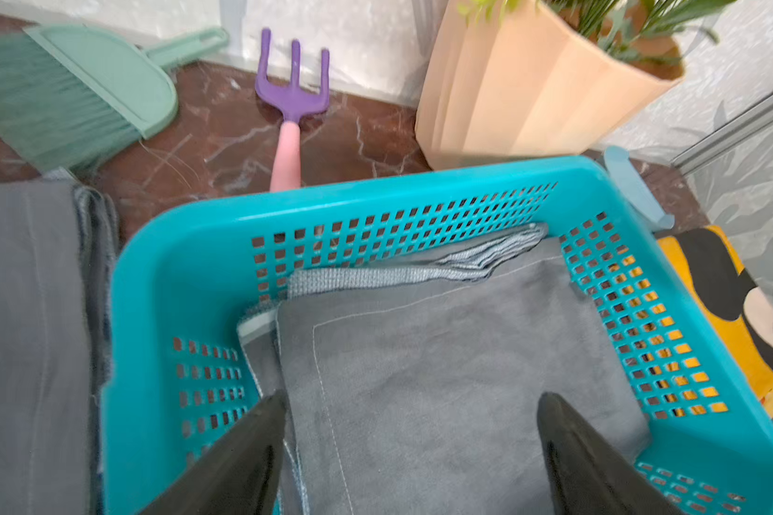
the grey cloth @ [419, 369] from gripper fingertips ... 143 mm
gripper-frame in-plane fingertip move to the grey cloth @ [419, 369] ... right by 7 mm, then down by 100 mm
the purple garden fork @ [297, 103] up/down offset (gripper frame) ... up by 53 mm
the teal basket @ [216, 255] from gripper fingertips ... 116 mm
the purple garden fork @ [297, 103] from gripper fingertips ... 301 mm
